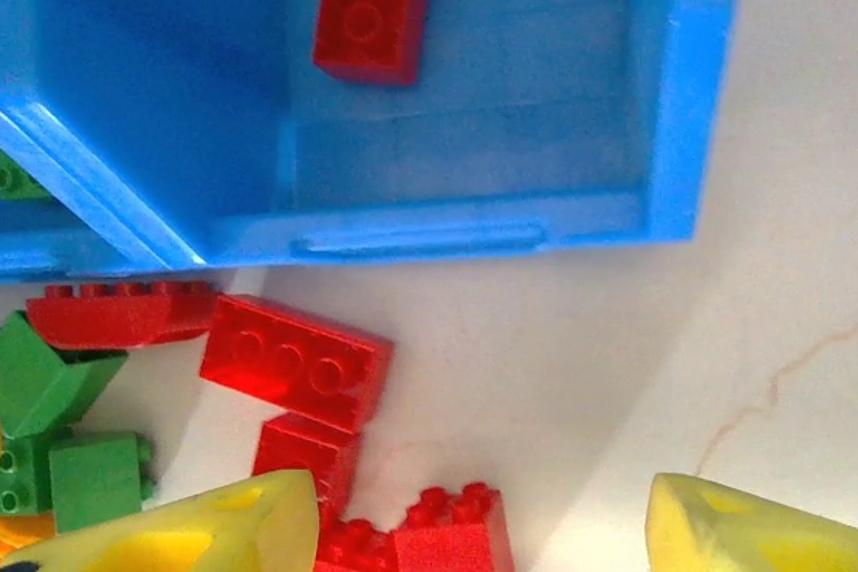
Question: distance camera the green brick near <39, 388>
Report lengths in centimeters. A rough figure will do. Number only.
Answer: 23

Question: If the end effector travels 8 centimetres straight along where it's pointed, does it stop short of the green lego near <22, 484>?
Answer: yes

Question: How much lateral travel brings the tool tip in line with the green brick near <39, 388> (centimeters)? A rough figure will do. Number only. Use signs: + is right.
Answer: -17

Question: Which side of the fingers is the green lego near <22, 484> on, and how far over (centimeters)? A rough figure will do. Number only. Count right as positive.
Answer: -18

